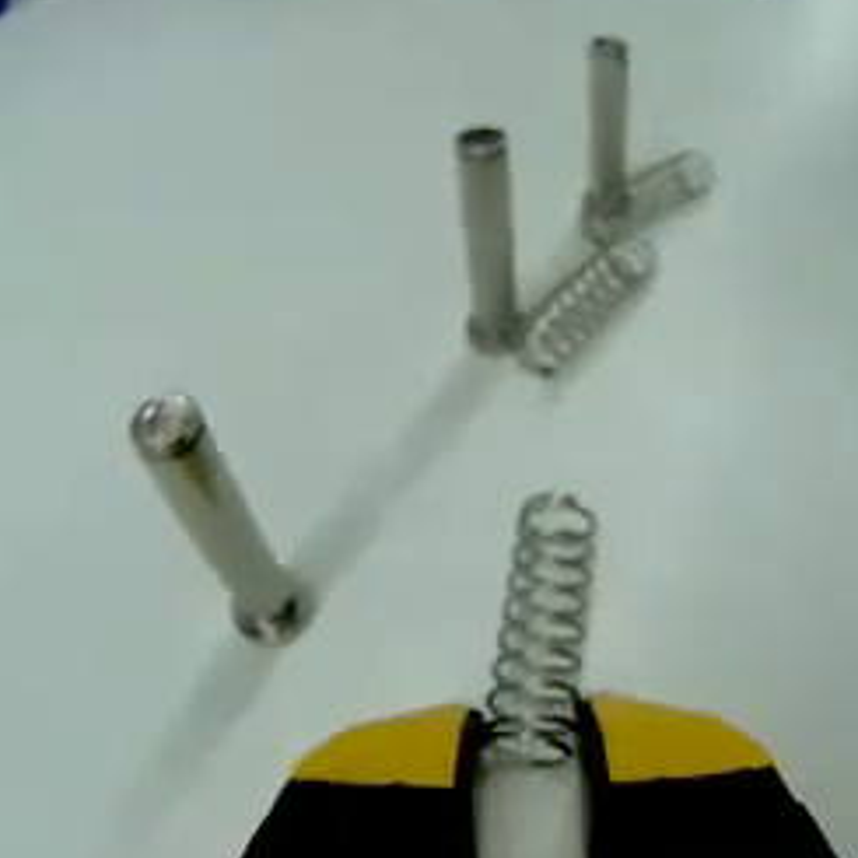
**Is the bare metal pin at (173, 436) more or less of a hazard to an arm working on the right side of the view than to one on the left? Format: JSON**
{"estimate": "less"}

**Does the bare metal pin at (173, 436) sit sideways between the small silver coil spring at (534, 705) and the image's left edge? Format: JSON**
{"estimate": "yes"}

